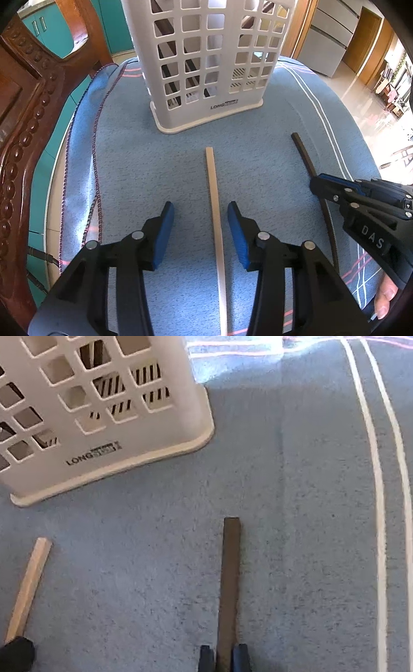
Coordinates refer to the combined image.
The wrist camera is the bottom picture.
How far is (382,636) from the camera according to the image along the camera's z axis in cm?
11.0

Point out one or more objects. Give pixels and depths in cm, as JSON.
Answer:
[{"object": "basket", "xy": [47, 375], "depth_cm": 13.4}, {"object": "light chopstick", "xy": [28, 592], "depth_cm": 15.4}, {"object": "blue cloth", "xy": [342, 542], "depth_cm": 13.4}, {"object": "dark chopstick", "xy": [228, 587], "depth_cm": 13.5}]

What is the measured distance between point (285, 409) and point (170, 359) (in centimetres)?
7.2

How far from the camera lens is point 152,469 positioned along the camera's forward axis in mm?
182

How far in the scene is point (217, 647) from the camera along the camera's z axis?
122 mm

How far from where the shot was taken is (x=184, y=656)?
12.4cm

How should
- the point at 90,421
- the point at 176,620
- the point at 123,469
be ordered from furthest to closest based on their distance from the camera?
the point at 123,469 → the point at 90,421 → the point at 176,620

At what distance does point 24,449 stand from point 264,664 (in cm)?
15.9

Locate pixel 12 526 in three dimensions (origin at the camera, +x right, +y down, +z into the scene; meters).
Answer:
(-0.118, 0.008, 0.185)

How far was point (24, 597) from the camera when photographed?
15.2cm

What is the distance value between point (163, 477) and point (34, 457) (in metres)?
0.072

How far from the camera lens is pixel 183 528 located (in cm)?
15.6

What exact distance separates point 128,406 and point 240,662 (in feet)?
0.407

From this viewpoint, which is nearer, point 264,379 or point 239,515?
point 239,515

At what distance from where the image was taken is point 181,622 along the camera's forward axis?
0.433 ft

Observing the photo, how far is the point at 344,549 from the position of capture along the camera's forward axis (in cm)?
13.2

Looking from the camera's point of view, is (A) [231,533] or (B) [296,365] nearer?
(A) [231,533]

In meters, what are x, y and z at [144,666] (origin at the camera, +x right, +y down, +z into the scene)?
(-0.026, 0.064, 0.125)
